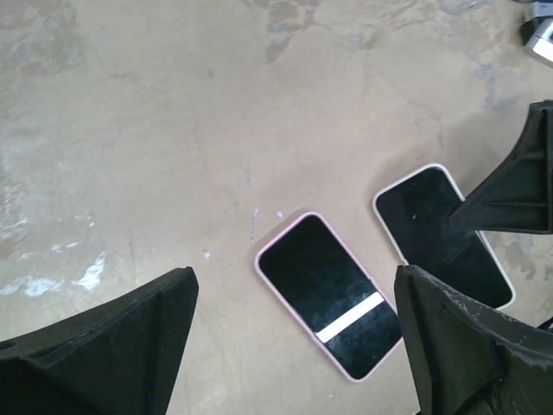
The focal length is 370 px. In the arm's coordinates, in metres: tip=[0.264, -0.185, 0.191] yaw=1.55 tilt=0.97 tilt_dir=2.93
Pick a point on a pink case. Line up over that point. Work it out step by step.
Pink case: at (309, 213)
Going straight down, the gripper lands at: (249, 262)
Gap right in the image ≈ 0.050 m
Gap up in the image ≈ 0.042 m
Image right, in the arm's axes = (cos(yaw), sin(yaw)) = (cos(1.55), sin(1.55)) = (0.021, 1.000)
Image up, in the arm's axes = (-sin(yaw), cos(yaw)) = (-1.000, 0.021)
Move = gap right · image right + gap up · image up = 0.050 · (0.021, 1.000) + 0.042 · (-1.000, 0.021) = (-0.041, 0.051) m
Goal = tip + move = (0.264, -0.185) + (-0.041, 0.051) = (0.223, -0.134) m
Distance to move = √((-0.041)² + 0.051²) = 0.065 m
Lined up to begin with (within 0.02 m)? 0.065 ≥ 0.02, so no
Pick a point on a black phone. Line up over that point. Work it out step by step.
Black phone: at (317, 278)
Going straight down, the gripper lands at: (249, 262)
Gap right in the image ≈ 0.058 m
Gap up in the image ≈ -0.014 m
Image right, in the arm's axes = (cos(yaw), sin(yaw)) = (cos(1.55), sin(1.55)) = (0.021, 1.000)
Image up, in the arm's axes = (-sin(yaw), cos(yaw)) = (-1.000, 0.021)
Move = gap right · image right + gap up · image up = 0.058 · (0.021, 1.000) + (-0.014) · (-1.000, 0.021) = (0.015, 0.058) m
Goal = tip + move = (0.264, -0.185) + (0.015, 0.058) = (0.279, -0.127) m
Distance to move = √(0.015² + 0.058²) = 0.060 m
Lined up to begin with (within 0.02 m)? 0.060 ≥ 0.02, so no
